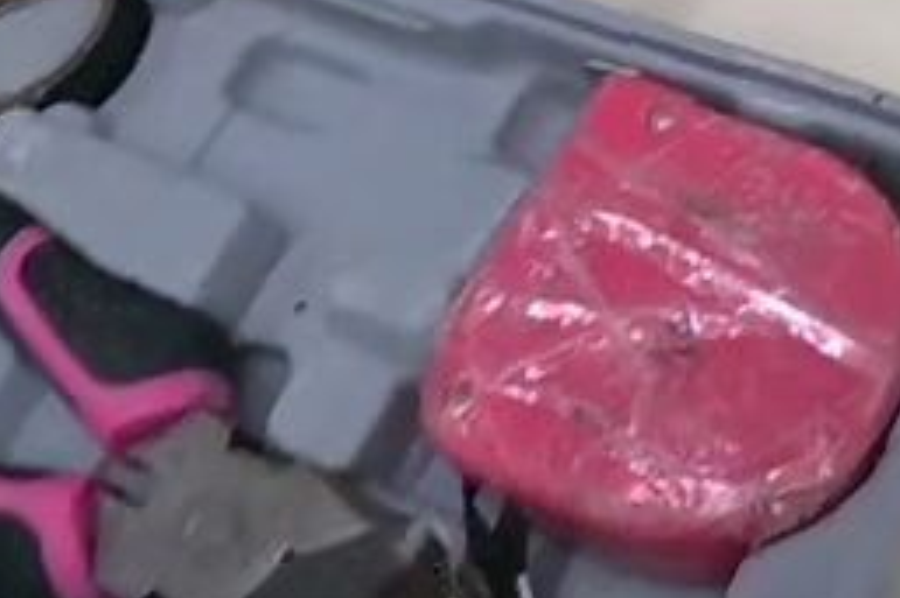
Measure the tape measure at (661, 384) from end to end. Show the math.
Physical size ≈ 5.9 cm
Edge pixels: (582, 536), (791, 137)
Size in the image = √((791 − 582)² + (536 − 137)²) = 450 px
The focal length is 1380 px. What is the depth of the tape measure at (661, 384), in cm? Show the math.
Distance from the camera = focal length × physical size ÷ size in the image = 1380 × 5.9 ÷ 450 = 18.1 cm
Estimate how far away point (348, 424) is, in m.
0.187
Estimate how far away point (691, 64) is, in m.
0.191
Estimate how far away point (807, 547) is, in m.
0.161
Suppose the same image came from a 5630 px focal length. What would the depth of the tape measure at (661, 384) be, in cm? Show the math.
Distance from the camera = focal length × physical size ÷ size in the image = 5630 × 5.9 ÷ 450 = 73.8 cm
